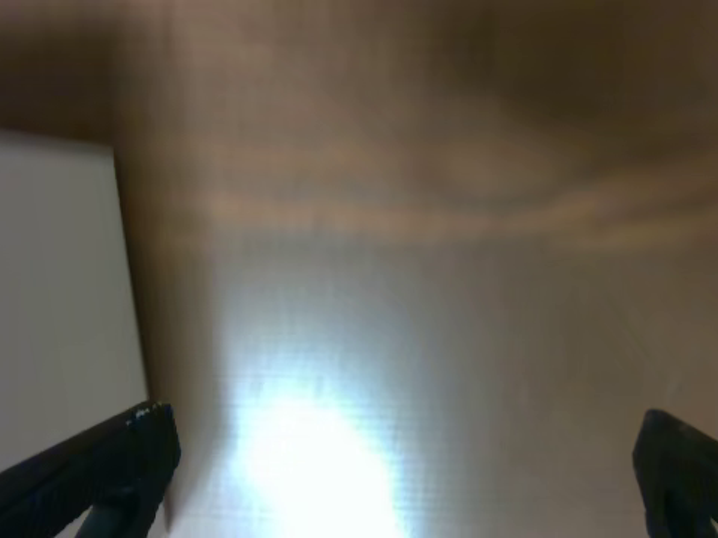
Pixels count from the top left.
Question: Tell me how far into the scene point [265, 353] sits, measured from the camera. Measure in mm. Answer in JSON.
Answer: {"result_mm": 232}

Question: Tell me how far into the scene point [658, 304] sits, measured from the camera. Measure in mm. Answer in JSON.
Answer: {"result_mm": 206}

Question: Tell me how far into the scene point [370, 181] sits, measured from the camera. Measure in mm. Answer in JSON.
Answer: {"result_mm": 215}

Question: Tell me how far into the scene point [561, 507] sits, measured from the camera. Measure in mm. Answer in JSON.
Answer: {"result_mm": 225}

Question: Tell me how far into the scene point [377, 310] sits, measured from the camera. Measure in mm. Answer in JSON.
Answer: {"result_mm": 223}

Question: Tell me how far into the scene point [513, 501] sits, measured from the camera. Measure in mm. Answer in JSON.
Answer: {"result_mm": 227}

